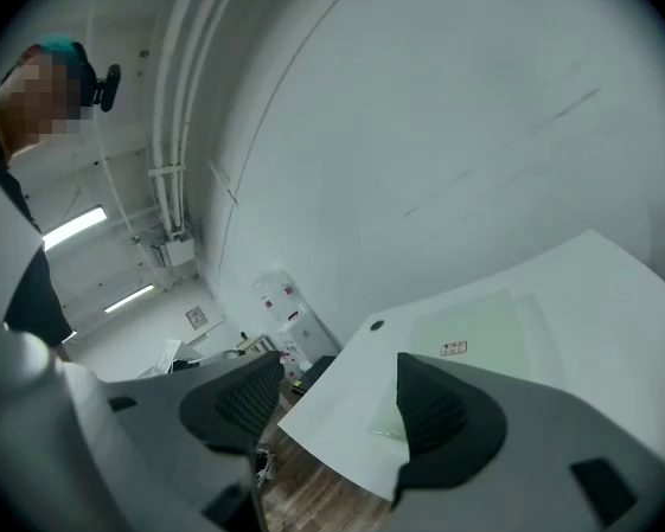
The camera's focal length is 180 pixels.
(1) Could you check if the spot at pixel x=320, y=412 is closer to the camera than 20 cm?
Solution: no
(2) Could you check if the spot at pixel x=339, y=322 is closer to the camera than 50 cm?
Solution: no
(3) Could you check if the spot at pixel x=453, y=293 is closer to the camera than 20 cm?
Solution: no
